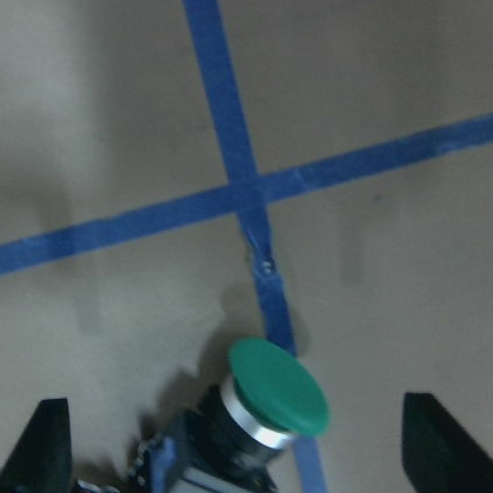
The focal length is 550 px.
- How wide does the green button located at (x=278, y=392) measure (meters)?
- 0.04 m
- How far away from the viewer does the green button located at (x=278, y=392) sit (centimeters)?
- 17 cm
